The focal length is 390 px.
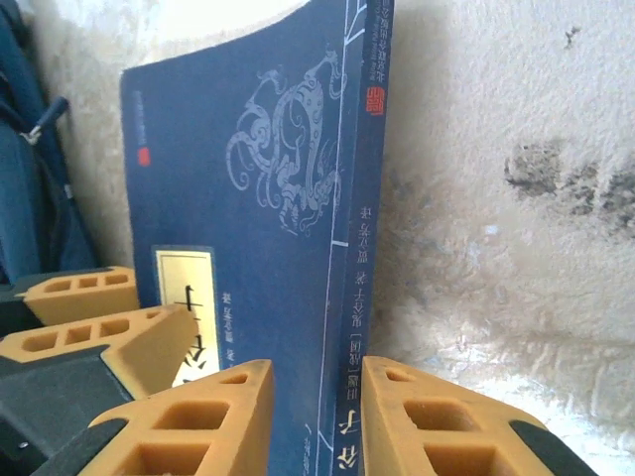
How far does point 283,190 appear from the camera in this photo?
0.405 feet

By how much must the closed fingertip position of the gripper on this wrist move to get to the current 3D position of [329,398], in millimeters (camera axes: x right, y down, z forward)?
(3, 11, 14)

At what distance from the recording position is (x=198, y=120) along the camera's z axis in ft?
0.469

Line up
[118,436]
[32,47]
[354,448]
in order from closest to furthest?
[118,436], [354,448], [32,47]

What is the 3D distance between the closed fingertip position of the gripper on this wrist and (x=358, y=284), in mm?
25

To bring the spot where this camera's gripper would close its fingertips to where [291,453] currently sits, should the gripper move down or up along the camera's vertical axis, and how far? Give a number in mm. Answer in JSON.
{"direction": "down", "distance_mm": 39}

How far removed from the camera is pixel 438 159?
0.340 feet

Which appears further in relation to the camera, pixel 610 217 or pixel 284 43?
pixel 284 43

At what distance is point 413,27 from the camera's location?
0.105m

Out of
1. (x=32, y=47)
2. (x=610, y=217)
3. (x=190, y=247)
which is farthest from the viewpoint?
(x=32, y=47)

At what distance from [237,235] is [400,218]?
0.059 metres

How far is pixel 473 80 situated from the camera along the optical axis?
96 mm

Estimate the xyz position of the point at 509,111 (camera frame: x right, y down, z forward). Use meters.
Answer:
(0.046, -0.029, 0.091)

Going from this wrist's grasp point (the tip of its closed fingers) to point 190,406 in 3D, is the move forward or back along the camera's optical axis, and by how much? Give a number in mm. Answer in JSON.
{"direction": "back", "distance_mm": 22}

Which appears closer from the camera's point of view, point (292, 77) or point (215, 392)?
point (215, 392)

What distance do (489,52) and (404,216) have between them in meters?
0.046

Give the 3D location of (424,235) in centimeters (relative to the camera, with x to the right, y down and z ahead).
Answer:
(3.0, 0.0, 10.9)

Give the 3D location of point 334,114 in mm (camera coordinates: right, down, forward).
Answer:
(5, -32, 103)

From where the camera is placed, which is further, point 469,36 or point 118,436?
point 469,36

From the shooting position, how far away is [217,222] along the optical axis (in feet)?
0.477

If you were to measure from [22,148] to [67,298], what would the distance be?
0.122 meters

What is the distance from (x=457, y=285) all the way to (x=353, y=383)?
0.038 meters

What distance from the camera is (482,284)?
0.099m

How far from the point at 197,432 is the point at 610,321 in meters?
0.085

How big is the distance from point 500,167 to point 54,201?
0.830 feet

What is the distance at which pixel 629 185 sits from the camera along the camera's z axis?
3.09 inches

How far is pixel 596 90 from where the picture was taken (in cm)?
8.0
